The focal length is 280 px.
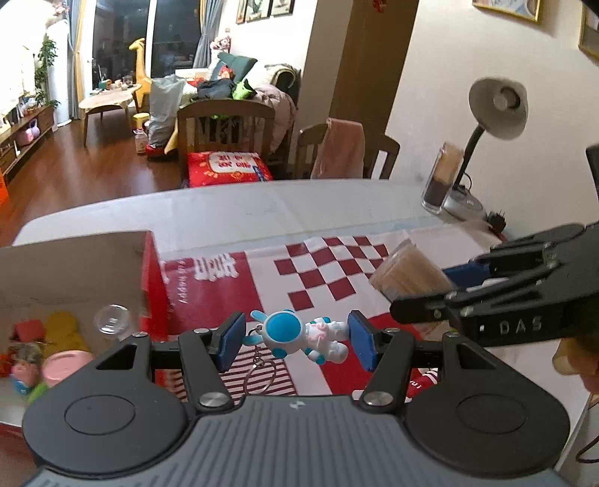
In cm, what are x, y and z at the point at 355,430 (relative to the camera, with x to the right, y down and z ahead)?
(1.2, 3.6, 4.7)

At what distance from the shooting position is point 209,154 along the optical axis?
1.11 meters

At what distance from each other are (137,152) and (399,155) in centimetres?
232.7

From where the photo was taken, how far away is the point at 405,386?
65 mm

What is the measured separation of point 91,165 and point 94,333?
8.547 ft

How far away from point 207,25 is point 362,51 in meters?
3.05

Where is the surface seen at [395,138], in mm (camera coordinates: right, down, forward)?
(452, -509, 1158)

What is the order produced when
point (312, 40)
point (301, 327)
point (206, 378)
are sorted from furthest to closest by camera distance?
point (312, 40) → point (301, 327) → point (206, 378)

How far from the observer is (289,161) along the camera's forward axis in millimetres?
2186

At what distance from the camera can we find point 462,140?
84.0cm

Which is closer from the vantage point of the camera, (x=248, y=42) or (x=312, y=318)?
(x=312, y=318)

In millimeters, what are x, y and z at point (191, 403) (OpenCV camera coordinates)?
(-26, 38, 59)

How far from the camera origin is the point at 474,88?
0.42 m

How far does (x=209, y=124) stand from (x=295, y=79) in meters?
0.79

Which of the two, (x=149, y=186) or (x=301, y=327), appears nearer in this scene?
(x=301, y=327)

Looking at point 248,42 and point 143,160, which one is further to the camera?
point 248,42

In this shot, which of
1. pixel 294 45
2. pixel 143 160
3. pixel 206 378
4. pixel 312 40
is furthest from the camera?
pixel 143 160

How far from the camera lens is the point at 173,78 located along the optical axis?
1.94 metres

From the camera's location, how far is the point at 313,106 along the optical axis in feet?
6.59

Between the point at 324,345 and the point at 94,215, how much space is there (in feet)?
1.69

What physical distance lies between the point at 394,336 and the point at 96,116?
4.80 m

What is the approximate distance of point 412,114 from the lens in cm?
102.8

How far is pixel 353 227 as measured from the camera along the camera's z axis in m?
0.53
